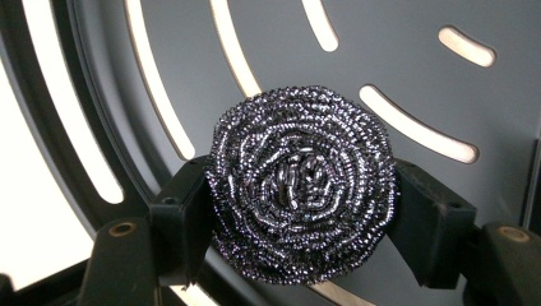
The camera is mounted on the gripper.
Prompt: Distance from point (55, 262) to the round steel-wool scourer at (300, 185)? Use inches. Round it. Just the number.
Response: 6

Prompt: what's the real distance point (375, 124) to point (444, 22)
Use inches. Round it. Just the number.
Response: 3

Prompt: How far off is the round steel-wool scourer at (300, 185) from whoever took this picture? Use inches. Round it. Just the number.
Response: 3

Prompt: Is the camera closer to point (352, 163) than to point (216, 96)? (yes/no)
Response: yes

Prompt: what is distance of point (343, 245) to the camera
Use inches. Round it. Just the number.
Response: 3

